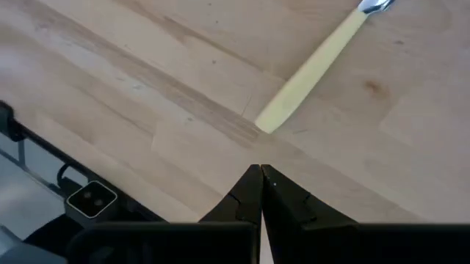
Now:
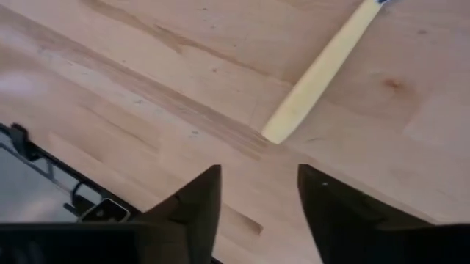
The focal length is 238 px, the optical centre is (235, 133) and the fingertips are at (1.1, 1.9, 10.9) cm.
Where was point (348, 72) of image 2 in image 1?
[335, 72]
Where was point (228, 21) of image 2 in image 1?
[231, 18]
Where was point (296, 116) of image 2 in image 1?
[286, 109]
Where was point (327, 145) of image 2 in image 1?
[313, 137]
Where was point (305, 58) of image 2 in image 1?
[297, 57]
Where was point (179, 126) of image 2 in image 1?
[175, 113]
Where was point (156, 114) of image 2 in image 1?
[153, 100]
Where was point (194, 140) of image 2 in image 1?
[189, 127]
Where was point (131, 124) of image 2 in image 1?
[127, 108]
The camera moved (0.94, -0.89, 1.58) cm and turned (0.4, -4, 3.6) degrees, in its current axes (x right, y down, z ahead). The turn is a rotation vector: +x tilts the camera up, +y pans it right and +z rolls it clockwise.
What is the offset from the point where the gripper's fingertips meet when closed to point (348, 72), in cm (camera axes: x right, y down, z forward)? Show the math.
Same point in image 1: (335, 72)
Lens distortion: small
With the camera's turn undone = (335, 72) rotated by (-0.4, 4, -3.6) degrees = (351, 65)
Disparity in y = 65 − 72 = -7 px, too small to triangulate
Depth by eye ≈ 15.5 cm
Right of the camera = (x − centre x) × depth ÷ focal length = (348 − 235) × 15.5 ÷ 238 = 7.4 cm
Down from the camera = (y − centre y) × depth ÷ focal length = (72 − 133) × 15.5 ÷ 238 = -4.0 cm
From the fingertips = (right, down, depth) − fingertips = (7.4, -4.0, 15.5) − (1.1, 1.9, 10.9) = (6.3, -5.9, 4.6) cm
Between the fingers? no
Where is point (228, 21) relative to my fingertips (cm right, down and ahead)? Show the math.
Same point in image 1: (231, 18)
Lens distortion: small
With the camera's turn undone = (231, 18) rotated by (-0.4, 4, -3.6) degrees = (240, 20)
Disparity in x = 240 − 228 = 12 px
Pixels from centre = 240 − 235 = 5 px
Depth = (focal length × move right − pixels from centre × move ahead) ÷ disparity = (238 × 0.94 − 5 × 1.58) ÷ 12 = (223.72 − 7.9) ÷ 12 = 215.82 ÷ 12 = 18.0 cm
Right of the camera = (x − centre x) × depth ÷ focal length = (228 − 235) × 18.0 ÷ 238 = -0.5 cm
Down from the camera = (y − centre y) × depth ÷ focal length = (21 − 133) × 18.0 ÷ 238 = -8.5 cm
From the fingertips = (right, down, depth) − fingertips = (-0.5, -8.5, 18.0) − (1.1, 1.9, 10.9) = (-1.6, -10.4, 7.1) cm
Between the fingers? no
